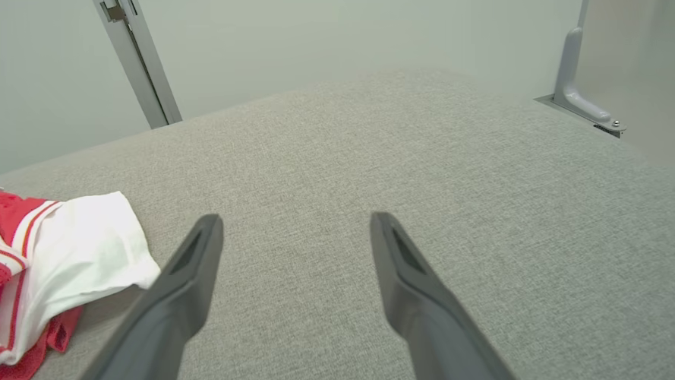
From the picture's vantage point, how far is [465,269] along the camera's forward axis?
23.7 centimetres

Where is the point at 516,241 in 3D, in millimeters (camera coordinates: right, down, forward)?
(112, 33, 253)

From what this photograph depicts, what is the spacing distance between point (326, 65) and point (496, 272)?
2.313ft

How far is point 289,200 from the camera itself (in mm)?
295

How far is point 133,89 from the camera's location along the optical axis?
73.6cm

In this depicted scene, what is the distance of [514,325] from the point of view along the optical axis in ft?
0.686

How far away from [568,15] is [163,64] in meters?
0.952

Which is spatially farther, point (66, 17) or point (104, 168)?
point (66, 17)

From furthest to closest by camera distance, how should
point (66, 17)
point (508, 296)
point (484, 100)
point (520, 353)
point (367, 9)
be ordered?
point (367, 9)
point (66, 17)
point (484, 100)
point (508, 296)
point (520, 353)

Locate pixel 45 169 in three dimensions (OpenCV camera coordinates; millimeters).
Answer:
(-347, -24, 400)

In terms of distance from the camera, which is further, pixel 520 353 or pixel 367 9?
pixel 367 9

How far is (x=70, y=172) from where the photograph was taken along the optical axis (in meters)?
0.377

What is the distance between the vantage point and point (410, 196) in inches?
11.45

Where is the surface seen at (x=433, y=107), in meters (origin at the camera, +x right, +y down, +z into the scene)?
(0.100, -0.086, 0.413)

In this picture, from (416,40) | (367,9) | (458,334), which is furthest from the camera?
(416,40)

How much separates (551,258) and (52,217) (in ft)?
1.119

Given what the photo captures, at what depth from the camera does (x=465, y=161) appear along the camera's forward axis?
12.68 inches

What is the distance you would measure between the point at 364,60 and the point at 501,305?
74.4 cm

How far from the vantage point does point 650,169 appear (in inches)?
12.01

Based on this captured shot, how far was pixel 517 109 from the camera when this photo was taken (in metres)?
0.400

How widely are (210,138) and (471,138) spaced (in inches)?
10.35

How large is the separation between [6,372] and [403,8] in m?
0.883

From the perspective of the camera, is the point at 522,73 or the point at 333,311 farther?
the point at 522,73
